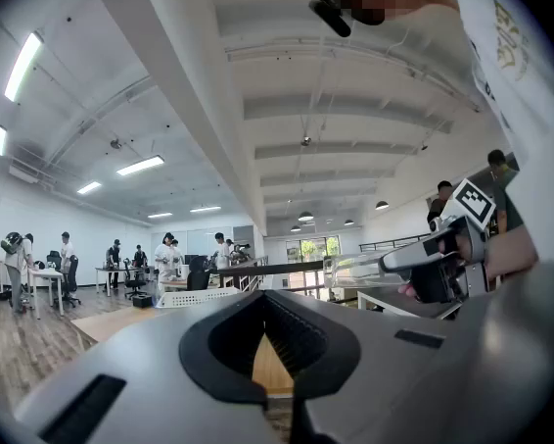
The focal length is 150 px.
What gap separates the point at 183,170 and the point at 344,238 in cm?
646.2

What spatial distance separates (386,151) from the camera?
3.74 m

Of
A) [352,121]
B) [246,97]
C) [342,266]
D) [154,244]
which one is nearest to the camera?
[342,266]

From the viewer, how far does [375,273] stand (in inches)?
7.59

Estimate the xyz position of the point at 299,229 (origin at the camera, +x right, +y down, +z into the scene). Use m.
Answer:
(0.876, 0.311, 5.853)

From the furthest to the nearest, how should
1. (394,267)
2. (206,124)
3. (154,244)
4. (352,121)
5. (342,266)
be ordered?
(154,244)
(352,121)
(206,124)
(342,266)
(394,267)

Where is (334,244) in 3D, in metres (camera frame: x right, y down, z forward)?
(2.382, 0.934, 5.967)

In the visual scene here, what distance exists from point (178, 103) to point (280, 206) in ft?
18.12

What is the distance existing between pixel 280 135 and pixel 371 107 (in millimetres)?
2089

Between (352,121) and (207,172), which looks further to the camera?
(207,172)

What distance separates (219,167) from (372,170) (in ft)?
18.95

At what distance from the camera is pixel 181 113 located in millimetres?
796

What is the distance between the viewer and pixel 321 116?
102.85 inches

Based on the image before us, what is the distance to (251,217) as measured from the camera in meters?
3.94

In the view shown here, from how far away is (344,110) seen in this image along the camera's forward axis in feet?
7.62

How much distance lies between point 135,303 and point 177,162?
3731mm

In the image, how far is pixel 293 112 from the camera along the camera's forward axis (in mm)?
2318

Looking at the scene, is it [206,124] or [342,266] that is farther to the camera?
[206,124]

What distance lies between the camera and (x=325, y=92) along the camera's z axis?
6.810 feet

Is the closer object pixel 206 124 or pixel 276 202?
pixel 206 124

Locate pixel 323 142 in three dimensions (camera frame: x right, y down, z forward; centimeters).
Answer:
(127.0, -210.0, 360.5)

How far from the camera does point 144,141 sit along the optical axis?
2.25 meters

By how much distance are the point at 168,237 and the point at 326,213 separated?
5.82 m
